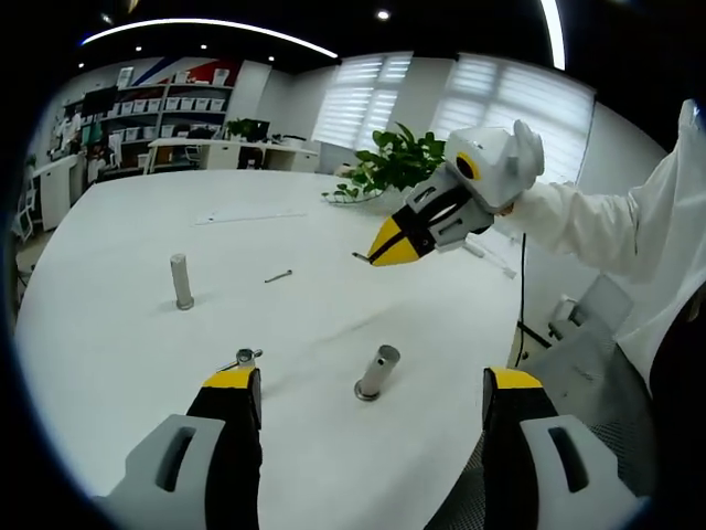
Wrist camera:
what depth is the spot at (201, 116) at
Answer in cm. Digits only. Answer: 299.3
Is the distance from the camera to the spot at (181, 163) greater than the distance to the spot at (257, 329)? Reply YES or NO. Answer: YES
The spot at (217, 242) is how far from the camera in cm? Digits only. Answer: 35.2
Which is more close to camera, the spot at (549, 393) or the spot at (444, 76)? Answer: spot at (549, 393)
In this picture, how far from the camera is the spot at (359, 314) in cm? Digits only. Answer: 32.0
